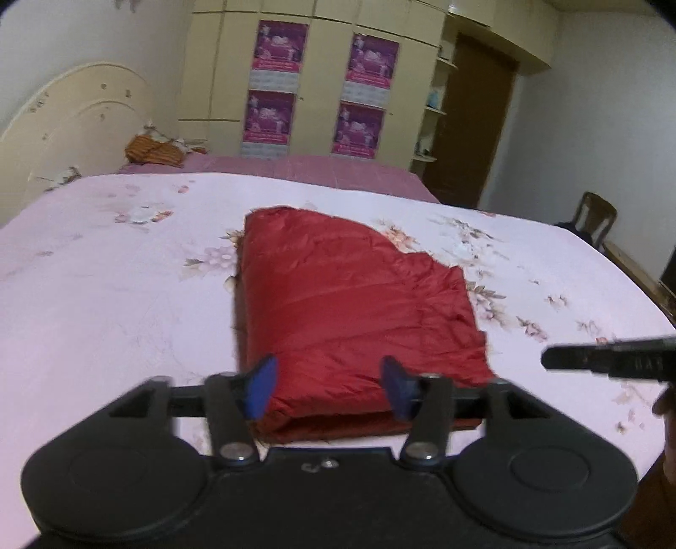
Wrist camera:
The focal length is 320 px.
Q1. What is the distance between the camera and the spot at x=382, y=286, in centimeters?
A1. 30.2 centimeters

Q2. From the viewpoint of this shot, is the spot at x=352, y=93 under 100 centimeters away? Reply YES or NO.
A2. NO

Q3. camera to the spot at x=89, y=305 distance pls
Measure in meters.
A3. 0.291 meters

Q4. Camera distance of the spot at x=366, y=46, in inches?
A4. 74.3 inches

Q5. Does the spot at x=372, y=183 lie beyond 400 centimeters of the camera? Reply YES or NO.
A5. NO

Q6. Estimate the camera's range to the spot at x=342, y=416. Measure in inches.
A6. 9.0 inches

